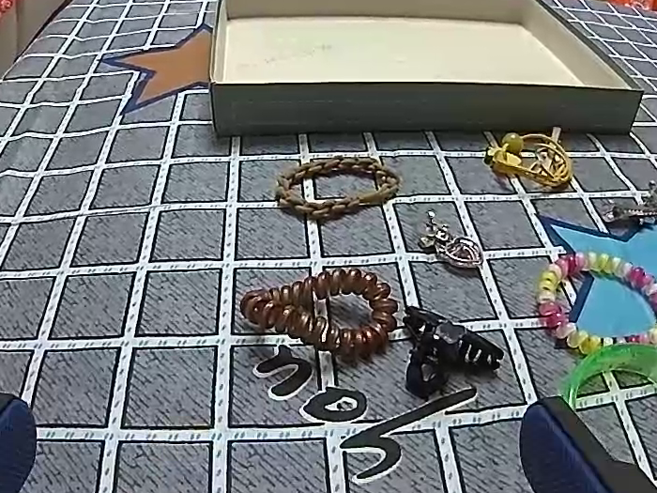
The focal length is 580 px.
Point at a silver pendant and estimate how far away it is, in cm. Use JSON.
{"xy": [458, 253], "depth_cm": 25.7}
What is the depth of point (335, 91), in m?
0.321
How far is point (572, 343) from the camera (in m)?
0.215
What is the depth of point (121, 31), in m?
0.488
